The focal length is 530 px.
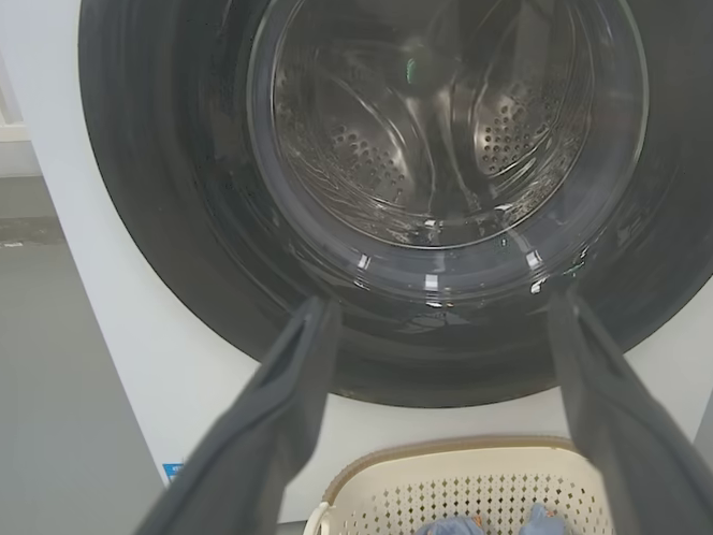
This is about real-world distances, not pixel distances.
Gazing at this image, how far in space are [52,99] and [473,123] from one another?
29.8 centimetres

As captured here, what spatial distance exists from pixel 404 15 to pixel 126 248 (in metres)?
0.270

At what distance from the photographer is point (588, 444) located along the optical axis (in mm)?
83

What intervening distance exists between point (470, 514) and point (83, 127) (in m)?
0.495

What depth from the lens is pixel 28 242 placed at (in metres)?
1.323

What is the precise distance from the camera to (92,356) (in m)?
0.937

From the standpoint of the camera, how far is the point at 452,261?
47.2 cm

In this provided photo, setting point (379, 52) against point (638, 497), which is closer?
point (638, 497)

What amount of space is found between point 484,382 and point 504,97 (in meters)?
0.241

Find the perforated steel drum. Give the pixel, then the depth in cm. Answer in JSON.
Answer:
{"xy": [437, 99], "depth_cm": 41.6}

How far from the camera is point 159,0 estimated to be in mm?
323

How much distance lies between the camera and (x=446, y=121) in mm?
427

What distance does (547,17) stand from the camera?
35.6 cm

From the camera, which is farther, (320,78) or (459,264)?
(459,264)

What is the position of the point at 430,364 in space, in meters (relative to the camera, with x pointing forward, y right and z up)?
(0.455, 0.062, -0.082)

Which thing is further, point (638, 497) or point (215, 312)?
point (215, 312)

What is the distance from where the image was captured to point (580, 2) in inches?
13.11

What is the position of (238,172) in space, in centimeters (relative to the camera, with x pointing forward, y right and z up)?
(39.9, -8.3, 6.8)
